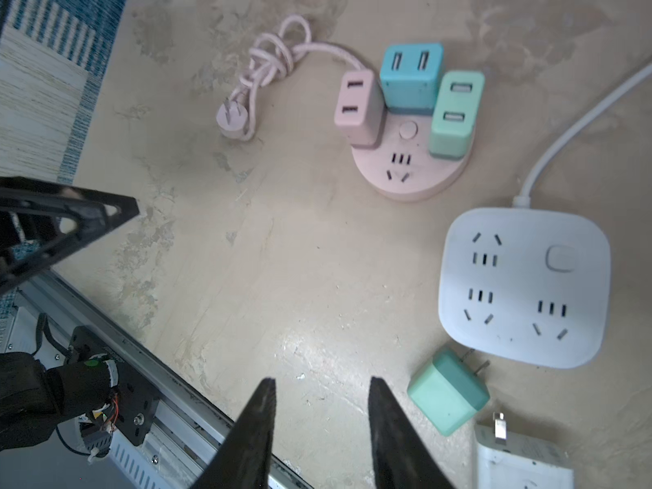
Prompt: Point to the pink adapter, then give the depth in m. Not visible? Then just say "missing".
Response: (358,108), 0.200 m

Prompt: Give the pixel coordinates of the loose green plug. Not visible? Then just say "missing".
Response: (448,391)

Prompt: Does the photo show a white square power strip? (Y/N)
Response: Y.

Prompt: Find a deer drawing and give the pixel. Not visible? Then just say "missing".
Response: missing

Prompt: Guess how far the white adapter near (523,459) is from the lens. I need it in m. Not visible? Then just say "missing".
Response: 0.184 m.

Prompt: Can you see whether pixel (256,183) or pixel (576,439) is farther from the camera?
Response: Pixel (256,183).

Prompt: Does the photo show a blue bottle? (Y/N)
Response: N.

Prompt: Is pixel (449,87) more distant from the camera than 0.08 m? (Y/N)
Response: Y.

